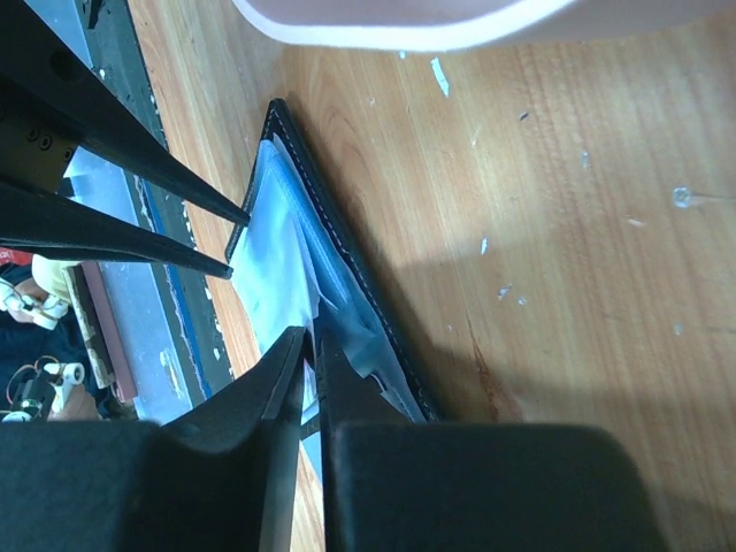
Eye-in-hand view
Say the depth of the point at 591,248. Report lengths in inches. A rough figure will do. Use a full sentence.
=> The point at 591,248 is at a depth of 4 in.
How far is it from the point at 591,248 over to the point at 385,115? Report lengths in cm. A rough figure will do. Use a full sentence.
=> The distance of the point at 591,248 from the point at 385,115 is about 6 cm.
